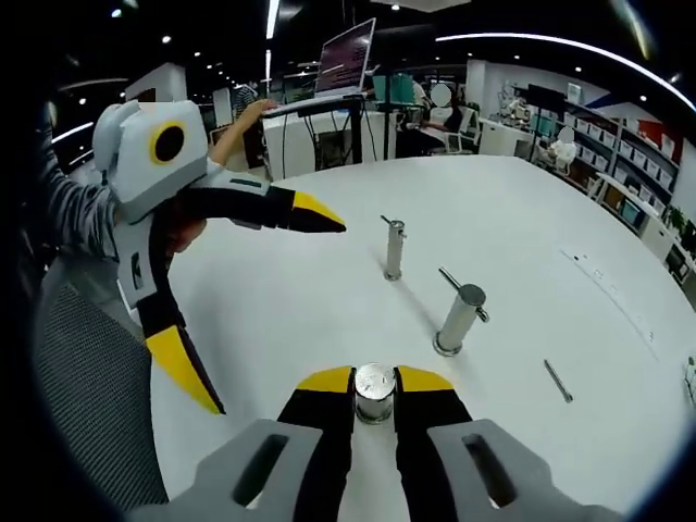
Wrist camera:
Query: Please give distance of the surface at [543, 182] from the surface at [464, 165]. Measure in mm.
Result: 304mm
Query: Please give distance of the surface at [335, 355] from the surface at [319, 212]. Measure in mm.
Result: 113mm
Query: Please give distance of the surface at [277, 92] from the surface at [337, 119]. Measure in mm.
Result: 2904mm
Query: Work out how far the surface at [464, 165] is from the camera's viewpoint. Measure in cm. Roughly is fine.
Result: 55cm
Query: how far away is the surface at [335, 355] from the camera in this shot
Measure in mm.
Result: 173mm
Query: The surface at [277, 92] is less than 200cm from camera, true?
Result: nope
